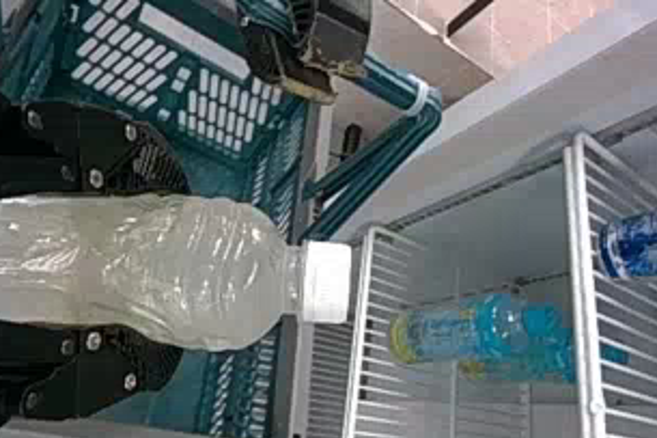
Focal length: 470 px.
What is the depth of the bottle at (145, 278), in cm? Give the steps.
True size ≈ 4.4 cm
Edges: (142, 333), (152, 195)
Size in the image = √((152 - 142)² + (333 - 195)²) = 138 px
Depth = focal length · true size / size in the image = 470 · 4.4 / 138 = 15.0 cm
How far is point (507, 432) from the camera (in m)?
0.711
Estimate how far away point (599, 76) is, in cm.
34.7
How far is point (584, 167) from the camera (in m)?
0.378
